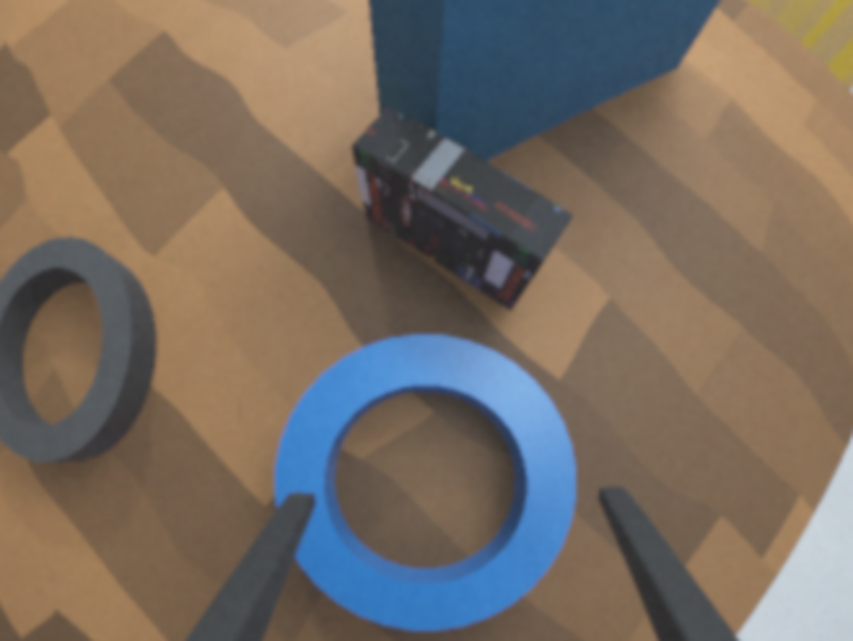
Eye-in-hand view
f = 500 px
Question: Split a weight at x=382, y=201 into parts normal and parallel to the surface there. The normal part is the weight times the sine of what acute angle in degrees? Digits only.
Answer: 0

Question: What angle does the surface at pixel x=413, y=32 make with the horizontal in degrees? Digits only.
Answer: 90

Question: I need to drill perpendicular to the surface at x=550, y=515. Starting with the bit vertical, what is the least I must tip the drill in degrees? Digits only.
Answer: 0

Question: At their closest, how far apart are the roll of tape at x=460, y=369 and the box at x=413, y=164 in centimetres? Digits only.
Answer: 2.5

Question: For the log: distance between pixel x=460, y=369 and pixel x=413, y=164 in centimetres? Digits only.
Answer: 7.7

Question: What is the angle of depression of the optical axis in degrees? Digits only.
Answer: 76

